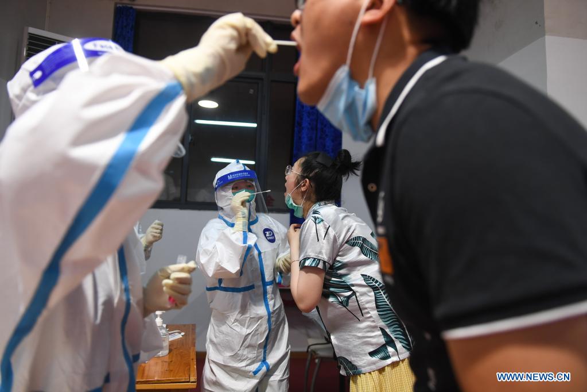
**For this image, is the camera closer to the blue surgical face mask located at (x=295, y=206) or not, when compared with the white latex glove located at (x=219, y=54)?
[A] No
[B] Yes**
A

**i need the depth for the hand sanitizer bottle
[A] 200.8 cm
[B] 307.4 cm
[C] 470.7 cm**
A

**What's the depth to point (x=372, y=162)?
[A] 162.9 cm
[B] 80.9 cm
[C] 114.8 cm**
B

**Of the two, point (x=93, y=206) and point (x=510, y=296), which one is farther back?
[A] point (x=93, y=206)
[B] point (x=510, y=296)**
A

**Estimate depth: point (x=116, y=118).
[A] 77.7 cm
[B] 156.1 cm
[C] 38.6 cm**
A

